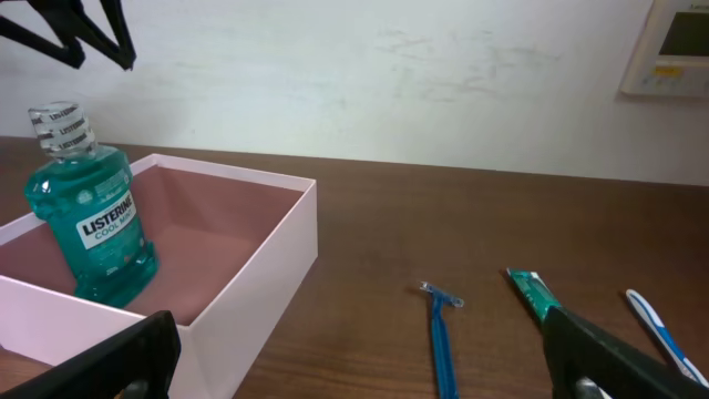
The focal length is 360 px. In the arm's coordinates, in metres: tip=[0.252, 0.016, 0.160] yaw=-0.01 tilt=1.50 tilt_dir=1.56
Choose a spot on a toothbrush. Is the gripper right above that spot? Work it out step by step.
Toothbrush: at (646, 311)
Going straight down, the gripper lands: below the image
Gap right in the image ≈ 0.272 m
Gap up in the image ≈ 0.170 m
Image right, in the arm's axes = (cos(yaw), sin(yaw)) = (cos(-0.01), sin(-0.01)) = (1.000, -0.010)
Image up, in the arm's axes = (-sin(yaw), cos(yaw)) = (0.010, 1.000)
Move = gap right * image right + gap up * image up = 0.272 * (1.000, -0.010) + 0.170 * (0.010, 1.000) = (0.274, 0.167) m
Goal = tip + move = (0.252, 0.016) + (0.274, 0.167) = (0.526, 0.183) m
Distance to move = sqrt(0.274^2 + 0.167^2) = 0.321 m
Lined up (within 0.02 m)? 0.321 >= 0.02, so no
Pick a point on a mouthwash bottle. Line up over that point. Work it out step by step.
Mouthwash bottle: at (78, 190)
Going straight down, the gripper lands: below the image
Gap right in the image ≈ -0.197 m
Gap up in the image ≈ 0.159 m
Image right, in the arm's axes = (cos(yaw), sin(yaw)) = (cos(-0.01), sin(-0.01)) = (1.000, -0.010)
Image up, in the arm's axes = (-sin(yaw), cos(yaw)) = (0.010, 1.000)
Move = gap right * image right + gap up * image up = -0.197 * (1.000, -0.010) + 0.159 * (0.010, 1.000) = (-0.195, 0.161) m
Goal = tip + move = (0.252, 0.016) + (-0.195, 0.161) = (0.057, 0.177) m
Distance to move = sqrt((-0.195)^2 + 0.161^2) = 0.253 m
Lined up before the move (within 0.02 m)? 0.253 >= 0.02, so no
